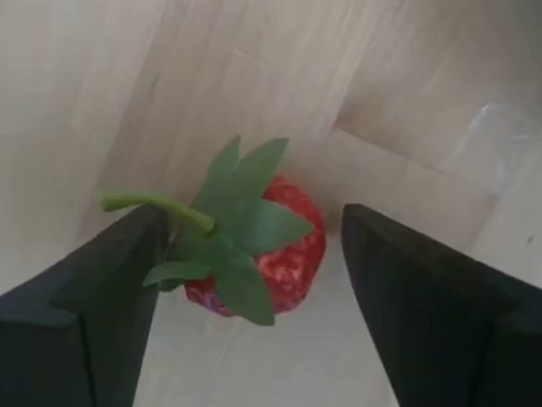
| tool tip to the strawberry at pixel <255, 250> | 1.1 centimeters. |
